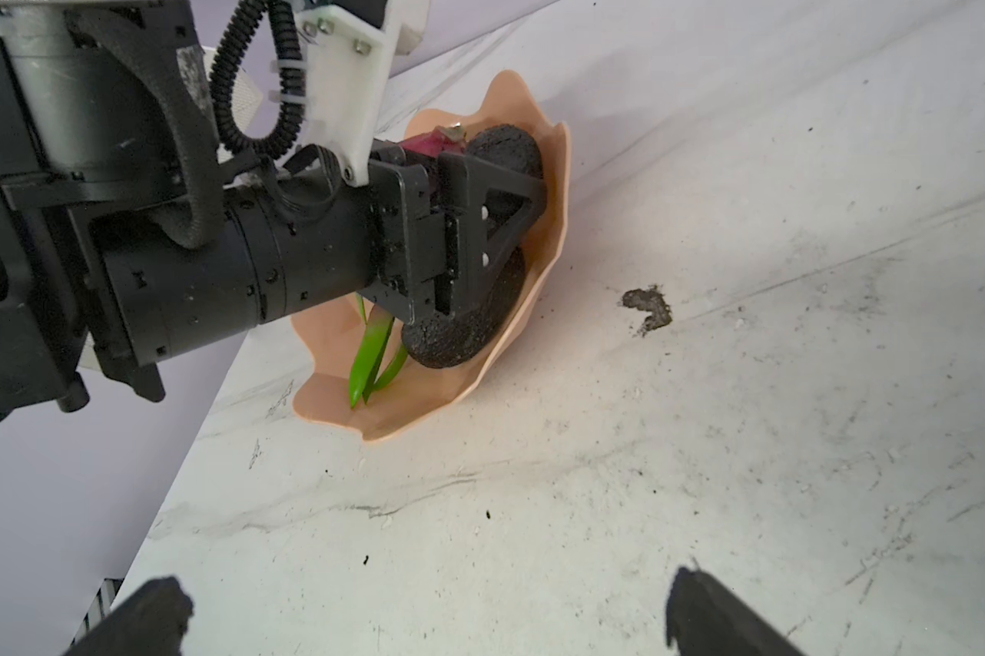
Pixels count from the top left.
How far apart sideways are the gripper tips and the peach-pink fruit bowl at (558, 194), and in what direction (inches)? 3 inches to the right.
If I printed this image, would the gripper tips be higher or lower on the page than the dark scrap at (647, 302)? Lower.
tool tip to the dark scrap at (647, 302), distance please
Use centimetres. 23 centimetres.
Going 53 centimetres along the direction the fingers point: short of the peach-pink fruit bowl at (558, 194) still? No.
